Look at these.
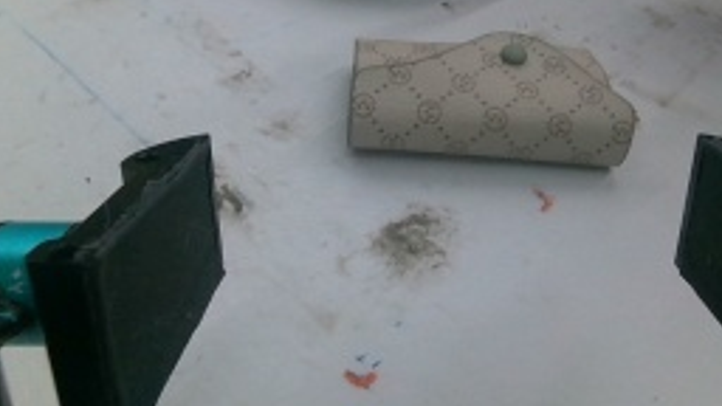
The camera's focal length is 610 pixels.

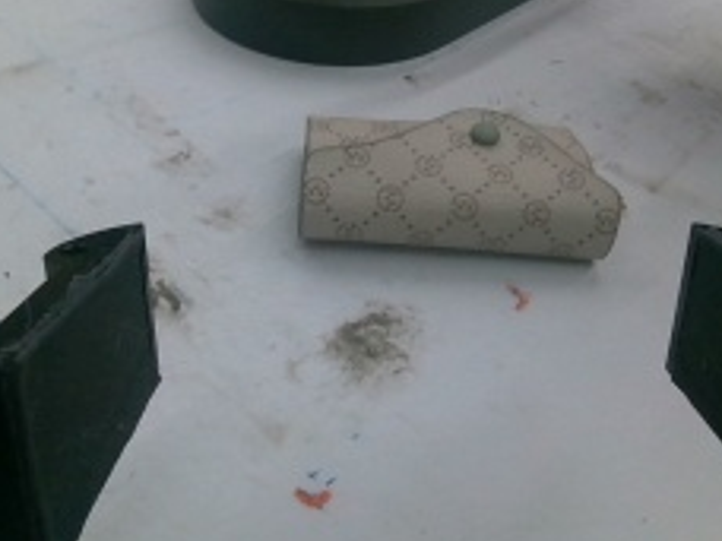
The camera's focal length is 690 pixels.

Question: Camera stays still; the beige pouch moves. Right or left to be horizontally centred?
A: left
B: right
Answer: A

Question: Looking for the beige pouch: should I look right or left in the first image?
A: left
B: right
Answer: B

